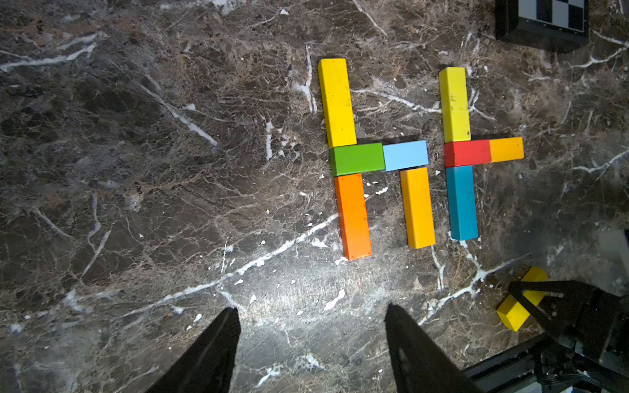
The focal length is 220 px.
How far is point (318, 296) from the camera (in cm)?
25.1
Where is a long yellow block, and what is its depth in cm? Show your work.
Location: (455, 112)
Edges: (441, 105), (467, 103)
Apparent size = √((467 - 441)² + (105 - 103)²) = 26 px
Real size ≈ 3.3 cm
Depth = focal length × real size / apparent size = 220 × 3.3 / 26 = 27.9 cm
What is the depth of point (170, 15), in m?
0.217
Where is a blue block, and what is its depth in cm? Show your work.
Location: (459, 175)
Edges: (449, 204), (475, 202)
Apparent size = √((475 - 449)² + (204 - 202)²) = 26 px
Real size ≈ 3.4 cm
Depth = focal length × real size / apparent size = 220 × 3.4 / 26 = 28.8 cm
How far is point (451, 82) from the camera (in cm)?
28.2
